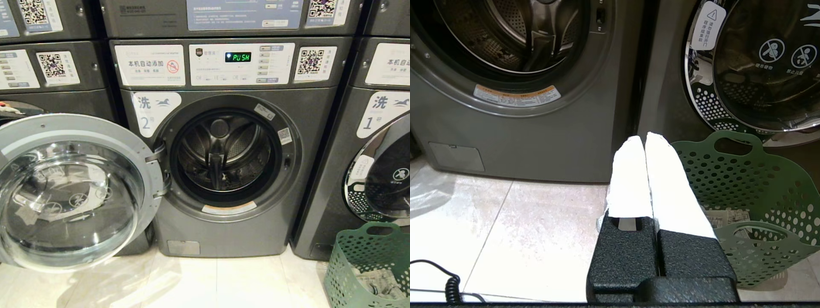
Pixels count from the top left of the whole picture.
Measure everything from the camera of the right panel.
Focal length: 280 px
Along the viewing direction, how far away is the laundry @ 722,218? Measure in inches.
34.5 inches

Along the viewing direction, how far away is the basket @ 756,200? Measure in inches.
34.0 inches

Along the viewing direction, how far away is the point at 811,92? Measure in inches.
27.3 inches

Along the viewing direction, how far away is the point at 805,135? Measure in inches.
29.6 inches

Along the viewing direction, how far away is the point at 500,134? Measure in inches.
33.8 inches

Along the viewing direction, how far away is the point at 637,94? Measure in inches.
31.1 inches

